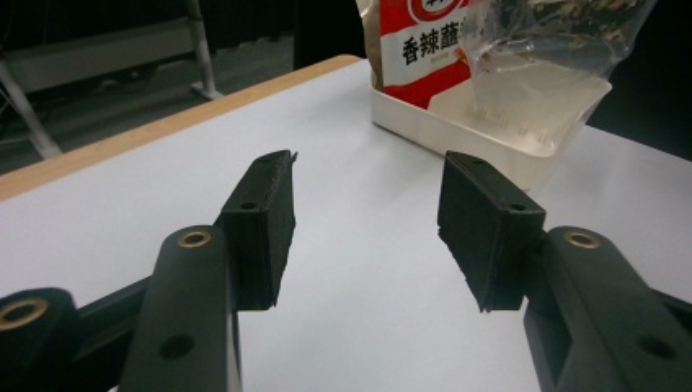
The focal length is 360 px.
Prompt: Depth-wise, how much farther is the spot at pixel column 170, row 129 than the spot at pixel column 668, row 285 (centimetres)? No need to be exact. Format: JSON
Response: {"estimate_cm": 16}

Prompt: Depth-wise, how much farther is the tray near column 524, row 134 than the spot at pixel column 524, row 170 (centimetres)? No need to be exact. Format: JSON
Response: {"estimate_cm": 10}

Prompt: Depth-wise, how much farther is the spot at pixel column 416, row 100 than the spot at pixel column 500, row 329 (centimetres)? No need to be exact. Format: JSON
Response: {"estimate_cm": 17}

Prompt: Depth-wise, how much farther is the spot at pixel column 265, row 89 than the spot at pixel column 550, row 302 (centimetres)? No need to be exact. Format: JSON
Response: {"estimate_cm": 49}

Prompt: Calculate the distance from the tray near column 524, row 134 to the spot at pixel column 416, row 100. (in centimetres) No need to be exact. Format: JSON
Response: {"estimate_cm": 15}

